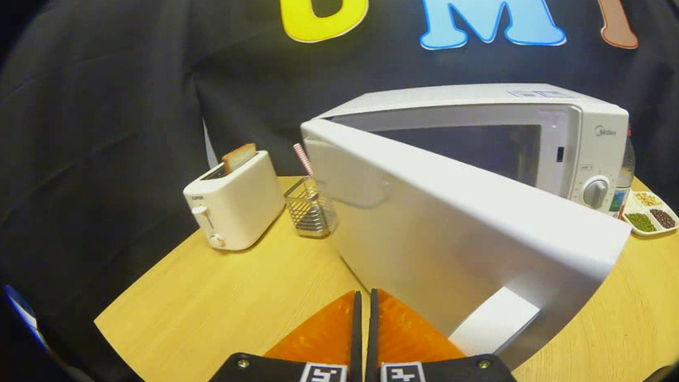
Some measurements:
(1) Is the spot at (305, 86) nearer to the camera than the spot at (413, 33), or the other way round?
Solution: Looks like the spot at (413, 33).
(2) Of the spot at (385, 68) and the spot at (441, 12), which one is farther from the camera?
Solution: The spot at (385, 68) is further away.
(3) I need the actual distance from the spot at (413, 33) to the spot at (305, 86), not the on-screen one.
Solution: I get 35.0 centimeters.
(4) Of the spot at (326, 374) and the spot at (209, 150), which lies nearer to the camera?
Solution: The spot at (326, 374) is closest.
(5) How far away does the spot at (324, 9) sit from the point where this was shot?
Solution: It's about 58.2 centimeters away.
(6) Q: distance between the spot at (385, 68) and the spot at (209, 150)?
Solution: Estimated: 78.4 centimeters.
